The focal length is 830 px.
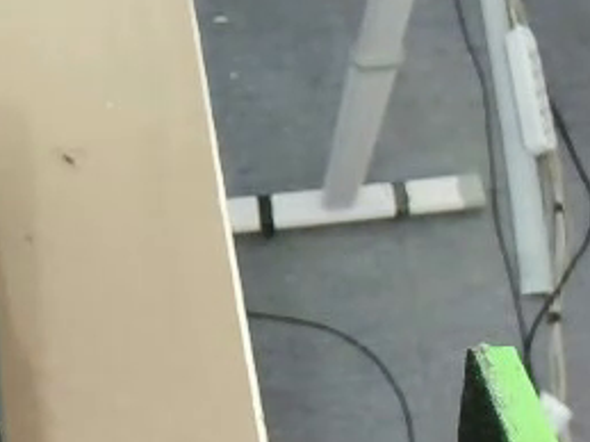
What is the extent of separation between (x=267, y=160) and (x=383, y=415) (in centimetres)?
41.4

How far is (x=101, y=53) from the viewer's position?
18.07 inches

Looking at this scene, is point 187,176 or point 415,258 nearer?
point 187,176

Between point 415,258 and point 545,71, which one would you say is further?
point 545,71

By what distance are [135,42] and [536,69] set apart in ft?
3.072

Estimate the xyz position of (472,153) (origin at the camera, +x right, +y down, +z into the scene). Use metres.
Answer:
(0.275, -0.102, 1.257)

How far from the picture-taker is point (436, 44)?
53.33 inches

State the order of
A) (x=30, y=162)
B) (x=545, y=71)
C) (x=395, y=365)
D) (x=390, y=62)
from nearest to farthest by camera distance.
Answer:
(x=30, y=162), (x=390, y=62), (x=395, y=365), (x=545, y=71)

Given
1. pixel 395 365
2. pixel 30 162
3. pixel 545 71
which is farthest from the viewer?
pixel 545 71

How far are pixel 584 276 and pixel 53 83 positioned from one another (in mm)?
938

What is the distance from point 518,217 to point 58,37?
2.879 feet

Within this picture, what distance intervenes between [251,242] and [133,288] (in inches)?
29.93

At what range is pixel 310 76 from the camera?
1307 millimetres

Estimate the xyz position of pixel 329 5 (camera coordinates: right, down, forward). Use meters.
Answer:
(0.060, -0.366, 1.381)

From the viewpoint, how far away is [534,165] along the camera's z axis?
123.5 cm

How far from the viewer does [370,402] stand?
1069 mm

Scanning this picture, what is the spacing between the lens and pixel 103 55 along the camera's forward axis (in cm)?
45.8

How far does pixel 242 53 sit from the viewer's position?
131.6 centimetres

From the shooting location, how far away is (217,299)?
40.3 cm

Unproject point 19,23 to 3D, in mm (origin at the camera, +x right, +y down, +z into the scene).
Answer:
(-163, -117, 464)

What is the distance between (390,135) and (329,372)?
0.388 meters

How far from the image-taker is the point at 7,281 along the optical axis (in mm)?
393
